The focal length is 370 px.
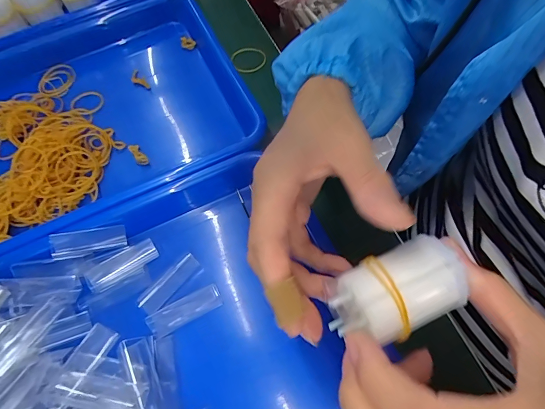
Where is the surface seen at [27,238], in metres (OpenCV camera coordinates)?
(-0.196, 0.027, 0.294)

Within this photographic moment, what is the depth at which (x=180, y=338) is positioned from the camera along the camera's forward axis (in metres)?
0.271

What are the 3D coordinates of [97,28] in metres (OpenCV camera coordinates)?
(-0.196, -0.198, 0.415)

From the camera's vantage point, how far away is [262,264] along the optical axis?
0.184 metres

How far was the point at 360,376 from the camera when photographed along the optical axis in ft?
0.500

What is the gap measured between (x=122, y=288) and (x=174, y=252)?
4.7 cm

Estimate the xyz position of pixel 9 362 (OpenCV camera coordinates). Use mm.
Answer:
(-174, 104, 244)

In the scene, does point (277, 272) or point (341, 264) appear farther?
point (341, 264)

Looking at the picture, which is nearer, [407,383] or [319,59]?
[407,383]

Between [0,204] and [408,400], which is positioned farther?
[0,204]

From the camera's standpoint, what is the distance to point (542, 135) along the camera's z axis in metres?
0.204

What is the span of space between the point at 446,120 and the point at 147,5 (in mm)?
355

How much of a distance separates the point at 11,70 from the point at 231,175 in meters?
0.294

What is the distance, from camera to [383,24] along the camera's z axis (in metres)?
0.285

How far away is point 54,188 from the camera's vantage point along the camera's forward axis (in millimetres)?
329

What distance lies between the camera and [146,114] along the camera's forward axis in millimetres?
377

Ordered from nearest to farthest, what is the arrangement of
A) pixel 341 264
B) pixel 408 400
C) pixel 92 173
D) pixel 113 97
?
pixel 408 400, pixel 341 264, pixel 92 173, pixel 113 97

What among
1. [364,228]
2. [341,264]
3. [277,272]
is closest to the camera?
[277,272]

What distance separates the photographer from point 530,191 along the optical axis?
21.6 cm

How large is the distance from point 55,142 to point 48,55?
13.8 cm

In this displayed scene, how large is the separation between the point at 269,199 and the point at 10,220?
256 mm

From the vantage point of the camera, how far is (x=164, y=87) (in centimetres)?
38.9

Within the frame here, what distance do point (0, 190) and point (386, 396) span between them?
1.185 ft
